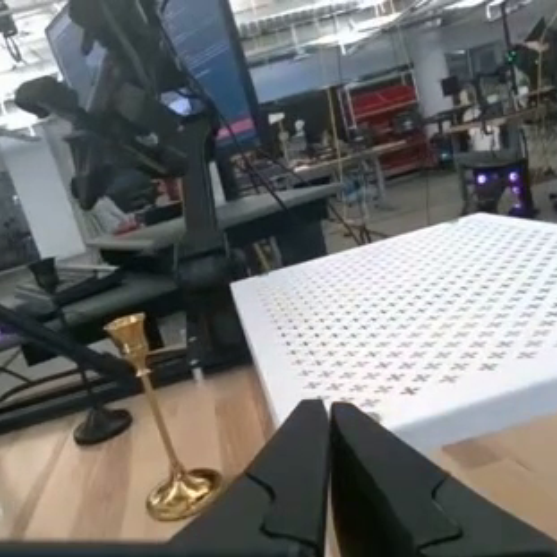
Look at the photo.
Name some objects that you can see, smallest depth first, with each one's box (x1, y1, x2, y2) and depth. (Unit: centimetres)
- gold candlestick: [104, 313, 222, 521], 48.1 cm
- black candlestick: [29, 258, 133, 446], 68.3 cm
- computer monitor: [163, 0, 269, 152], 101.4 cm
- computer monitor: [263, 86, 351, 145], 440.4 cm

